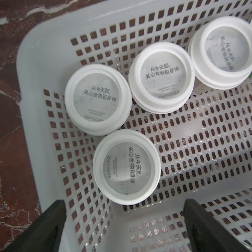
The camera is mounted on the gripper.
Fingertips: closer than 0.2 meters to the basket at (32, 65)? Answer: yes
